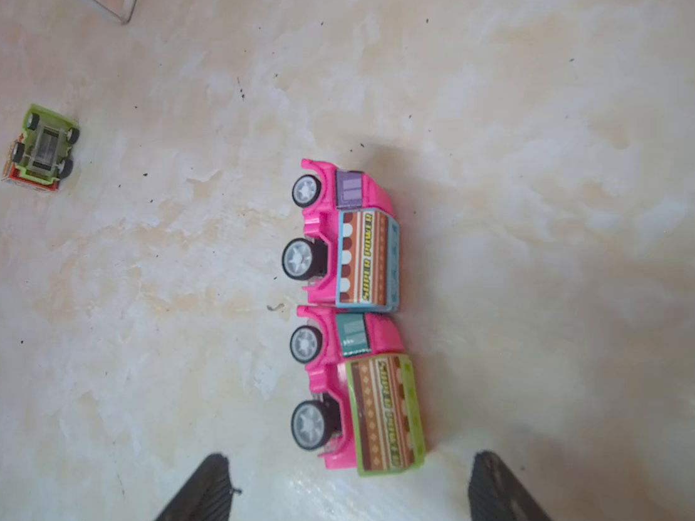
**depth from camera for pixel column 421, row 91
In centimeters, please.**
about 16.0 cm

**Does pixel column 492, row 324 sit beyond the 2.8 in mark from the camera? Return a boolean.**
true

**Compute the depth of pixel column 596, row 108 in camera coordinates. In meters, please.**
about 0.127 m

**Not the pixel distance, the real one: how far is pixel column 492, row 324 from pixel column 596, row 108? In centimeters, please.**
about 6.9 cm

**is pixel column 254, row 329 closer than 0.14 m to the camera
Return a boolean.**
false

